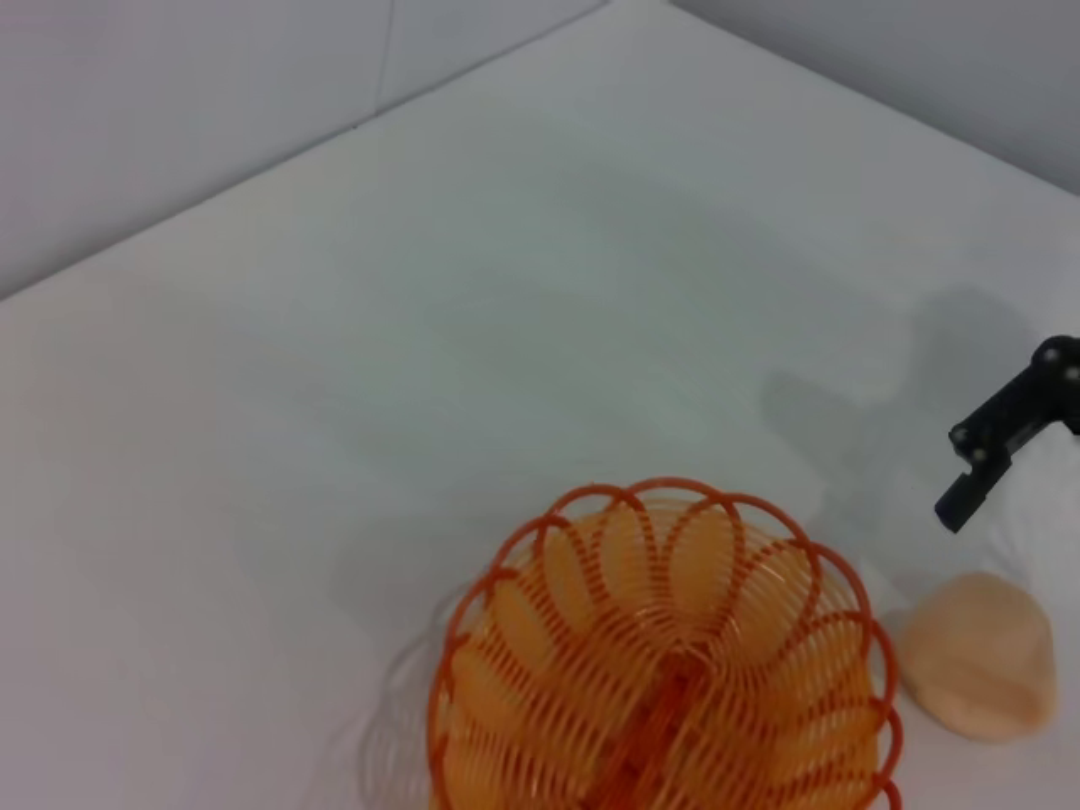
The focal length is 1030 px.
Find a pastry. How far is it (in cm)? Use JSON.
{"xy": [977, 655], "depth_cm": 37.5}
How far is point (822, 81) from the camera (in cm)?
79.1
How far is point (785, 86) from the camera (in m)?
0.765
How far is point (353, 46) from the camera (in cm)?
53.4
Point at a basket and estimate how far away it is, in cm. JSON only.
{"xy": [665, 658], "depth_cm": 35.8}
